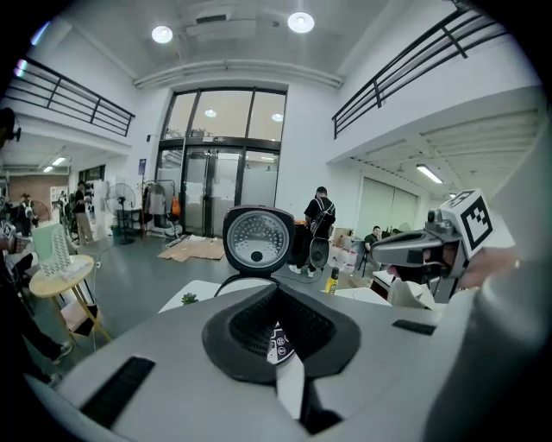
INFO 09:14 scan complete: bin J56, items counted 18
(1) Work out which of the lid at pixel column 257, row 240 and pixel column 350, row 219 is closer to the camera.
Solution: lid at pixel column 257, row 240
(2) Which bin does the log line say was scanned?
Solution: Bin J56
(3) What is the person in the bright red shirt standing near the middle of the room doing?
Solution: Their shirt is black, not red.
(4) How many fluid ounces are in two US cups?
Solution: Two US cups hold 16 US fluid ounces.
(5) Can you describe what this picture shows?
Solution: It is a fisheye view of a bright, high-ceilinged workspace with people in it, tall glass doors at the back, railings above on both sides, and a raised round lid near the centre.
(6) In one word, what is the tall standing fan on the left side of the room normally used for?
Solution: Cooling
